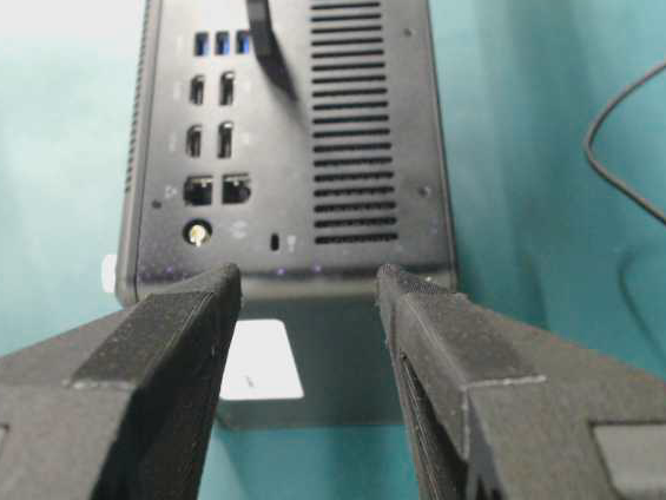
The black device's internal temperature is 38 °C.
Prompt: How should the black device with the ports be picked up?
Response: Grip its sides, avoiding the ports.

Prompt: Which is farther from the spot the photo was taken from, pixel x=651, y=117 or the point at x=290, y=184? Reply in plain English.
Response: It's pixel x=651, y=117.

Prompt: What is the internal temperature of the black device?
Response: 38 °C

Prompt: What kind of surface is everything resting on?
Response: It is a plain teal surface.

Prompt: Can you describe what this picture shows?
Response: Two dark gripper fingers reach toward a black electronic device with rows of ports and vent slots, resting on a teal surface with a dark cable off to the right.

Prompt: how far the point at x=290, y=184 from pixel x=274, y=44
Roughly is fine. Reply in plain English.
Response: 7 centimeters

